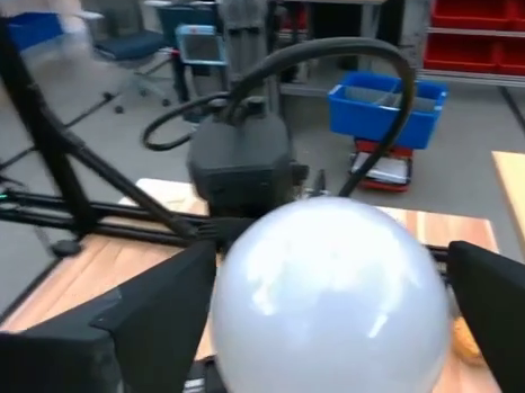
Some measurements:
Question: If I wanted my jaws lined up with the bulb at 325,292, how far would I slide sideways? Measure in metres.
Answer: left: 0.004

